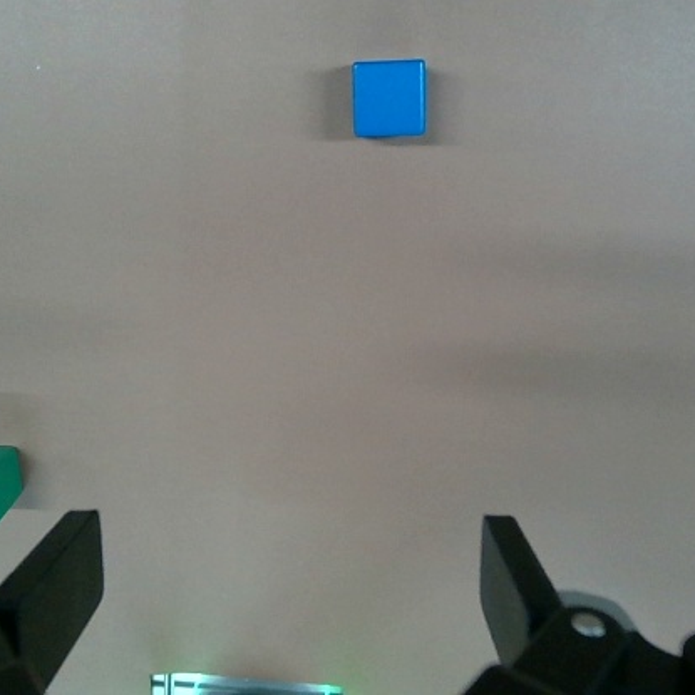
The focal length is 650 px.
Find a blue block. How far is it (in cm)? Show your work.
Pixel: (387, 87)
Opposite edges: (389, 61), (389, 136)
Size in the image = 136 - 61 = 75 px
Real size ≈ 4.9 cm
Depth = focal length × real size / size in the image = 650 × 4.9 / 75 = 42.5 cm
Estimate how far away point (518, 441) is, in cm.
57.6
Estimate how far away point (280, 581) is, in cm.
62.5
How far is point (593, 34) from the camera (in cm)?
47.4
